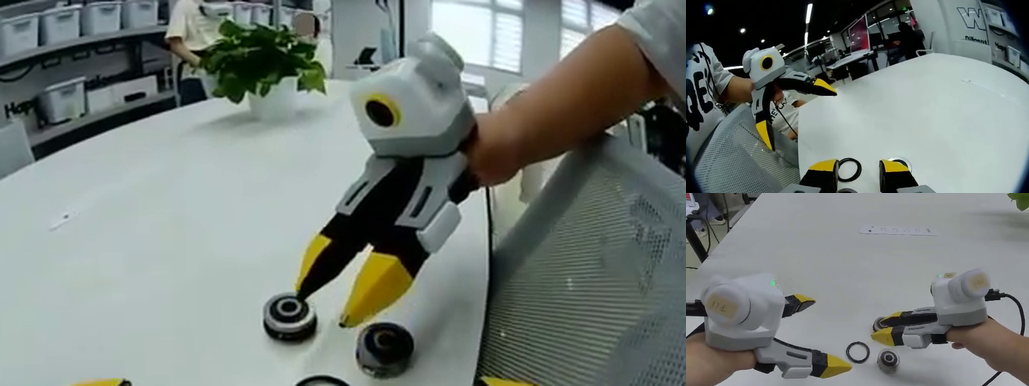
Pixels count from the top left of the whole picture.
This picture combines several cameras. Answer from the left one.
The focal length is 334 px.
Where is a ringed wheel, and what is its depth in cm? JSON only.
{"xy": [288, 316], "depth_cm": 24.8}
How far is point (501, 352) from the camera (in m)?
0.250
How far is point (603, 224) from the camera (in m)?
0.203
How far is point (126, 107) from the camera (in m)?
2.015
